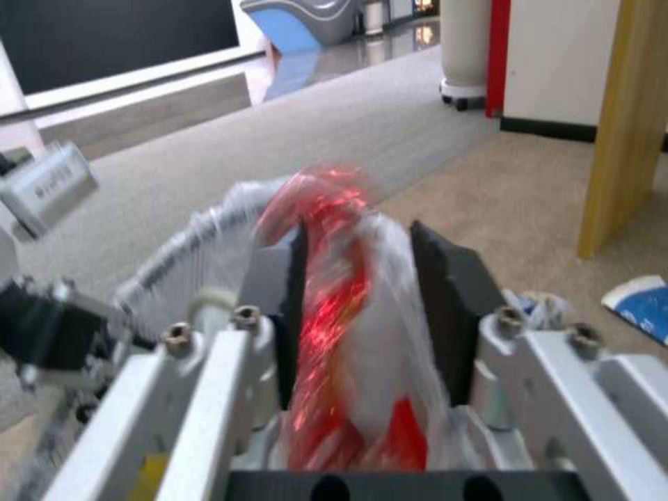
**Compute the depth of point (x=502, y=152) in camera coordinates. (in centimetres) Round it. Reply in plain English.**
From where the picture was taken, point (x=502, y=152) is about 130 cm away.

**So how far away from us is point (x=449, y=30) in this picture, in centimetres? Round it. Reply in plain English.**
The camera sees point (x=449, y=30) at a depth of 170 cm.

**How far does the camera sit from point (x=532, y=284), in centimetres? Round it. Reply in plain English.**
The depth of point (x=532, y=284) is 73 cm.

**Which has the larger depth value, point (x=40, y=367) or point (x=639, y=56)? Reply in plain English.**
Out of point (x=40, y=367) and point (x=639, y=56), the one further from the camera is point (x=639, y=56).

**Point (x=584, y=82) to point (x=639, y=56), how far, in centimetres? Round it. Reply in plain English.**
A straight line from point (x=584, y=82) to point (x=639, y=56) would be 68 cm long.

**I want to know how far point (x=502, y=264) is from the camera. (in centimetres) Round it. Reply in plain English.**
In camera coordinates, point (x=502, y=264) has a depth of 80 cm.

